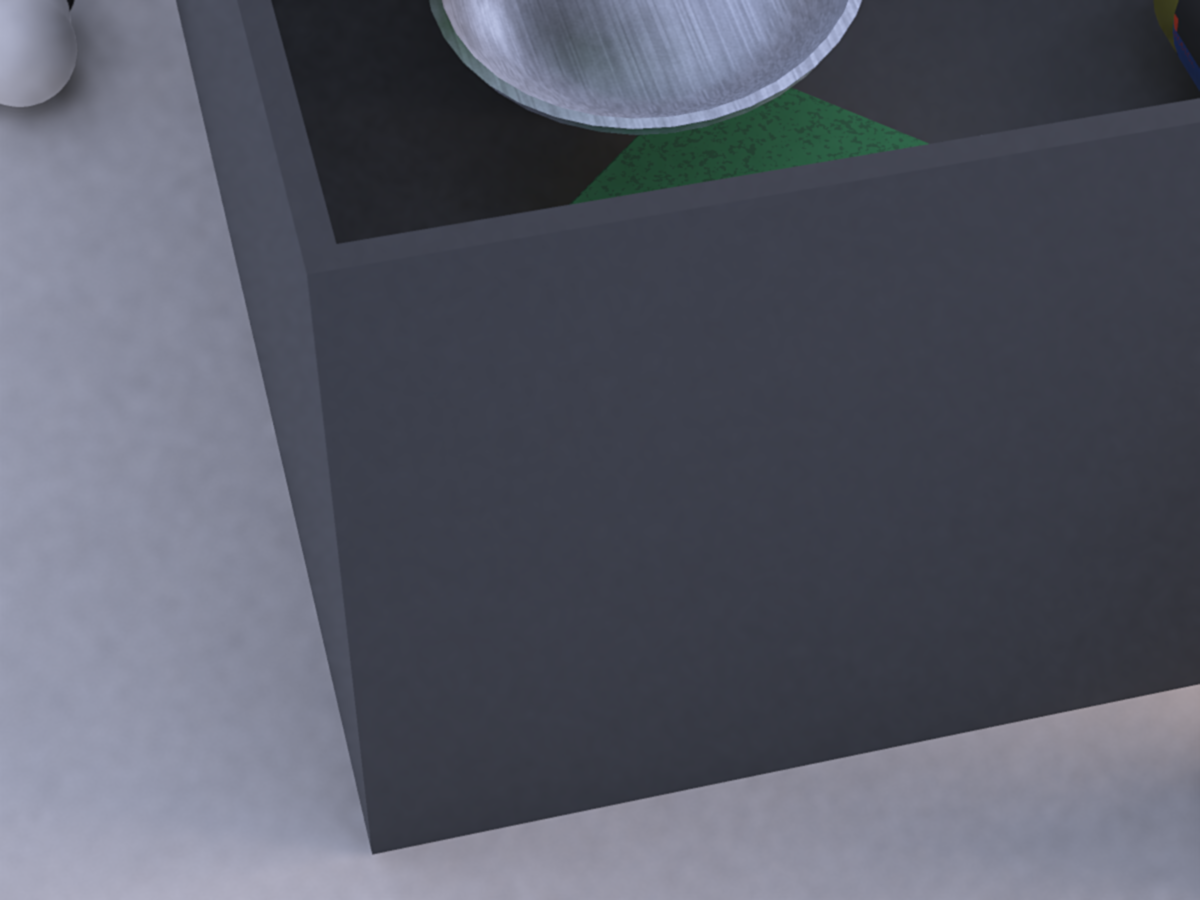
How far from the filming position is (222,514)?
0.649m

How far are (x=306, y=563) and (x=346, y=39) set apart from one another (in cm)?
19.4

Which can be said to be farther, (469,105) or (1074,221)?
(469,105)

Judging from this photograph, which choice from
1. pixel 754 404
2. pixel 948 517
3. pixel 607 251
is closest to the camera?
pixel 607 251

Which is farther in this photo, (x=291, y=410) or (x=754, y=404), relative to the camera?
(x=291, y=410)

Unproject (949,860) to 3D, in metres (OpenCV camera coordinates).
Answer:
(0.074, 0.087, 0.581)

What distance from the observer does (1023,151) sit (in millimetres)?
479

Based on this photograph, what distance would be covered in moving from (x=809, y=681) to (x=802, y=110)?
177mm

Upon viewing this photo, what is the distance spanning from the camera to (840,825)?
587 millimetres

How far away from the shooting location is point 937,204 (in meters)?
0.483

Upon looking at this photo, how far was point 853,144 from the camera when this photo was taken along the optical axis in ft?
2.236

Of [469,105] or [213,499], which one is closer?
[213,499]

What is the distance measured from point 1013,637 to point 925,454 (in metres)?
0.069

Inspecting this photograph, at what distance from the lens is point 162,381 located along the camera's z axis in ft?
2.226

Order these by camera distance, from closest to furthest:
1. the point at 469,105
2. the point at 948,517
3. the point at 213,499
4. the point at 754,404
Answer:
1. the point at 754,404
2. the point at 948,517
3. the point at 213,499
4. the point at 469,105

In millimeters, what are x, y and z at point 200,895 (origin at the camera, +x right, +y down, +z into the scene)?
(-84, 94, 576)

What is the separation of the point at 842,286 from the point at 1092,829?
0.158m

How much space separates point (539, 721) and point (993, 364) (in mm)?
122

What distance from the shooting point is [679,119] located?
627mm

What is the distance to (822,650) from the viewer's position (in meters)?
0.569

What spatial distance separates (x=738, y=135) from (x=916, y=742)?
16.8 centimetres

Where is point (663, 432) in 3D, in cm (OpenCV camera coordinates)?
(1.2, -0.3, 50.8)

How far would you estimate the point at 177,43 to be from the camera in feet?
2.522
